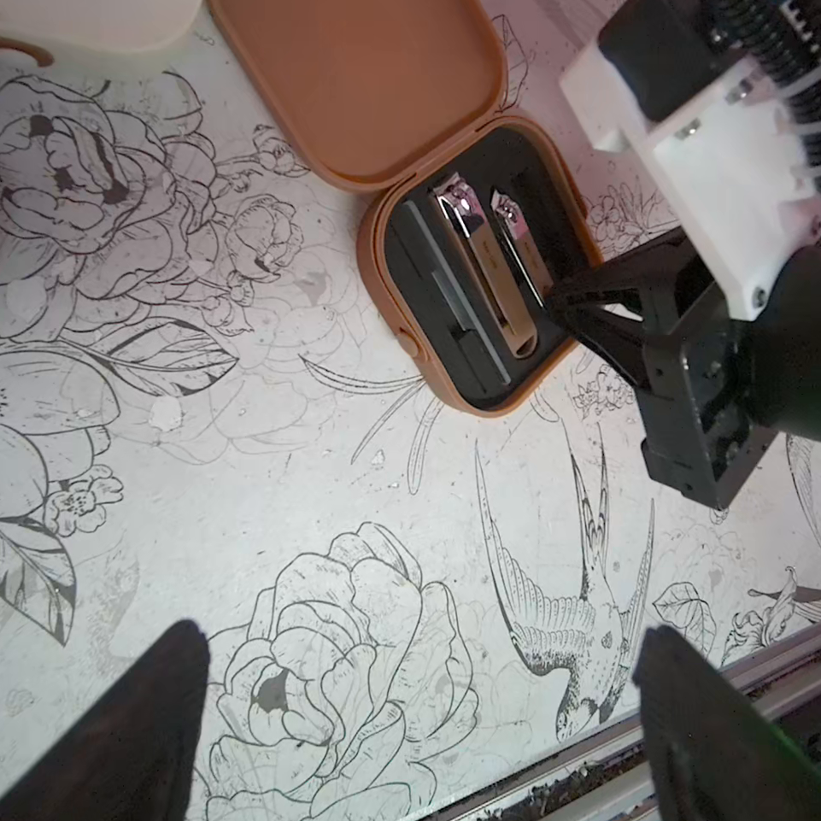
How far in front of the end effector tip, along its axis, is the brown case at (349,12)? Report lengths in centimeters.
20.9 cm.
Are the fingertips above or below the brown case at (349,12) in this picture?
Below.
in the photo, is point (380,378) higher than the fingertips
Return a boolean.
True.
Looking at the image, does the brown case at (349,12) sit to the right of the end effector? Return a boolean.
False
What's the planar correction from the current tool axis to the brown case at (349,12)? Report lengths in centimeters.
Left: 3.2 cm, up: 9.2 cm.
